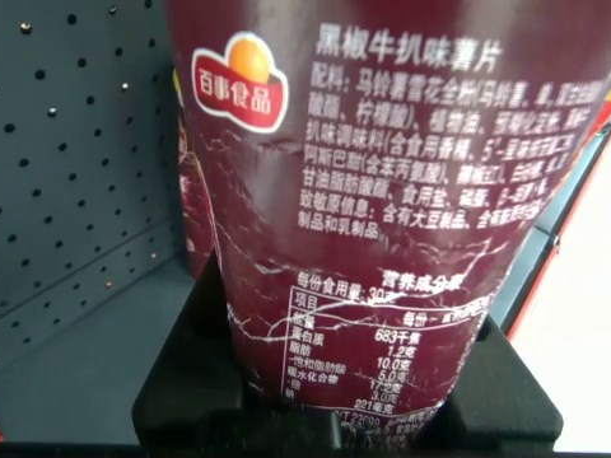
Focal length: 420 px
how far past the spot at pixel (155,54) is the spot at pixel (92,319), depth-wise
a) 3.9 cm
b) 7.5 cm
b
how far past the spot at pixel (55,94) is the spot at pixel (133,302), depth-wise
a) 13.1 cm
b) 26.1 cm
a
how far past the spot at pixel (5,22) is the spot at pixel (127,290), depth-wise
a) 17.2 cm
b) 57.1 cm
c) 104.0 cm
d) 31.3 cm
a
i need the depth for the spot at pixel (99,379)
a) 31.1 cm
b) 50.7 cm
a
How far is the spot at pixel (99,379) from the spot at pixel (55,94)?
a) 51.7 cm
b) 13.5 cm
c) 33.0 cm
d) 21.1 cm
d
